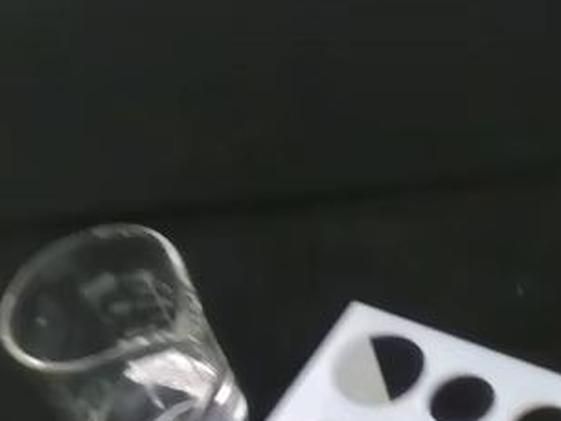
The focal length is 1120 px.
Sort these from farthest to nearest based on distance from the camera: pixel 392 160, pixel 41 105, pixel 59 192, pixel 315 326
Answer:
pixel 41 105 > pixel 59 192 > pixel 392 160 > pixel 315 326

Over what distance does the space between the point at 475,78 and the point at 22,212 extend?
249 millimetres

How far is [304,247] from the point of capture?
1.754ft

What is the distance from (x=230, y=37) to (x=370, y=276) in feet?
0.717

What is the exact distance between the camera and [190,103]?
0.634m

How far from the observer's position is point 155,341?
0.391 meters

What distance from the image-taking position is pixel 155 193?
1.930 ft

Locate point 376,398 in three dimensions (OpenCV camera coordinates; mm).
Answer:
(34, 67, 397)

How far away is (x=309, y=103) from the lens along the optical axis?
23.96 inches

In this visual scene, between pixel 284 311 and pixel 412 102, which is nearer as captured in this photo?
pixel 284 311

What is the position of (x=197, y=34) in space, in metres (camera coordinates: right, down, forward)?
(-0.049, -0.106, 0.679)

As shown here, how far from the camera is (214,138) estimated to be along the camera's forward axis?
0.607 meters

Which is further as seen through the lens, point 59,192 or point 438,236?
point 59,192

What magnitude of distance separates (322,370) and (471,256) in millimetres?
155

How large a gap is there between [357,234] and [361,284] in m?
0.031

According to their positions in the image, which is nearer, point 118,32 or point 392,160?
point 392,160

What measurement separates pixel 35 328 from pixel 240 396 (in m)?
0.090

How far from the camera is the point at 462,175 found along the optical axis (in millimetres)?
542

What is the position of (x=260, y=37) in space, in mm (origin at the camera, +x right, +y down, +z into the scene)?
(-12, -102, 663)

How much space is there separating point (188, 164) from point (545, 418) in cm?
29.6

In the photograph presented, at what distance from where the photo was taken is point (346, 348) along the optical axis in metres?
0.379

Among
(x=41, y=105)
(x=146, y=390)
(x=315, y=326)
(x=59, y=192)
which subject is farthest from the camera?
(x=41, y=105)

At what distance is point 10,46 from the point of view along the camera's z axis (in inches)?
28.27
